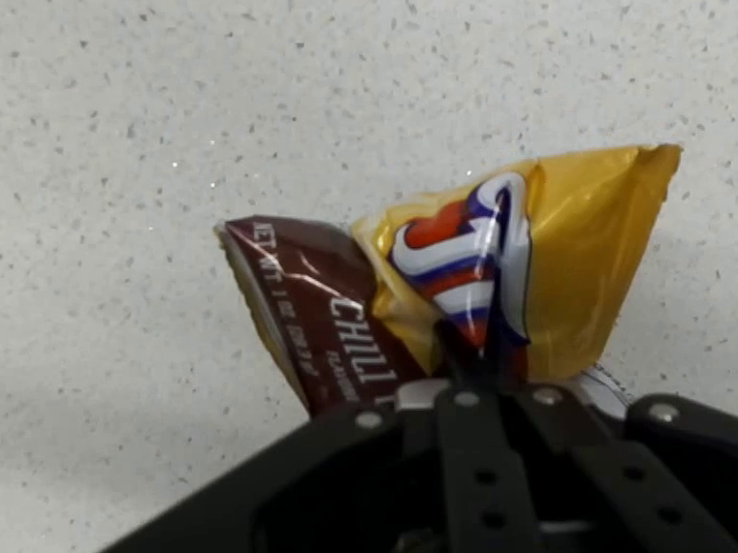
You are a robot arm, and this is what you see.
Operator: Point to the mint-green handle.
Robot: No mint-green handle in view, so I can't say.
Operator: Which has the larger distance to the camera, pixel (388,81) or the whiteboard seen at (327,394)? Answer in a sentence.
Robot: I can't answer that: there isn't a whiteboard in the photo.
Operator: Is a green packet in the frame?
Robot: no
